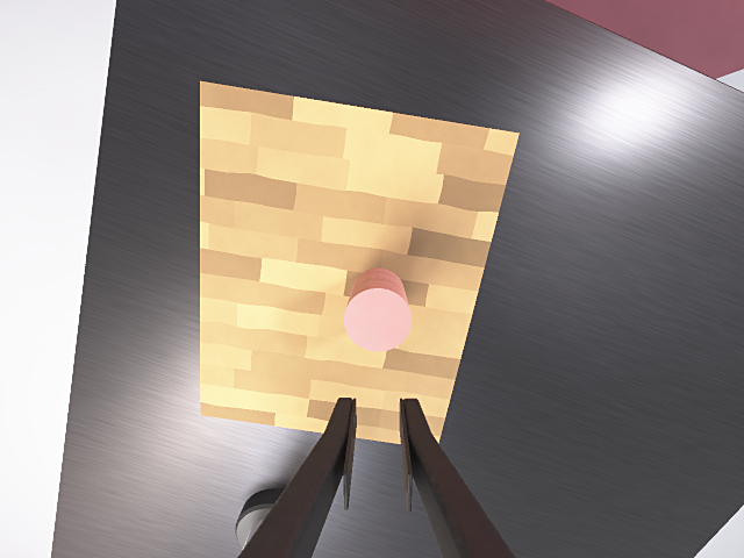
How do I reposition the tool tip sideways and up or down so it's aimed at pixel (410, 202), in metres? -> Right: 0.03 m, then up: 0.08 m.
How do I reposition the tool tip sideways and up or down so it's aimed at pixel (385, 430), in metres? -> Right: 0.01 m, then down: 0.16 m.
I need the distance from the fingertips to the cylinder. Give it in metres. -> 0.11 m.
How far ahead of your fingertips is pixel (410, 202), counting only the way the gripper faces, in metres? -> 0.17 m.
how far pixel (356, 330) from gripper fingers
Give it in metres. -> 0.11 m.
